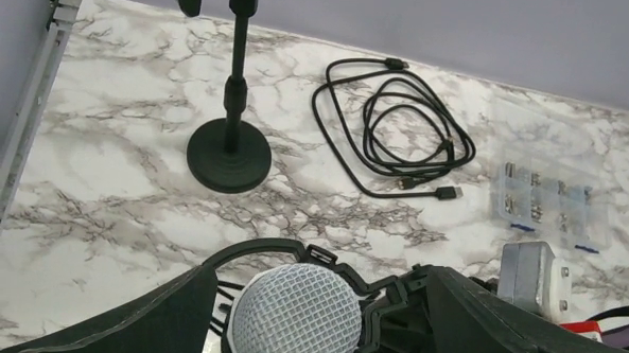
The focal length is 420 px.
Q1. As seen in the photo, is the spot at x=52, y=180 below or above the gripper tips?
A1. Above.

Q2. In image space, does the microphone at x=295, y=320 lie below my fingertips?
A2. Yes.

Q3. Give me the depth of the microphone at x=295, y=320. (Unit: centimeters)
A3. 14.0 cm.

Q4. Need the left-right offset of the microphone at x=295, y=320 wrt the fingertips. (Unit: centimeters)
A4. 0.9 cm left.

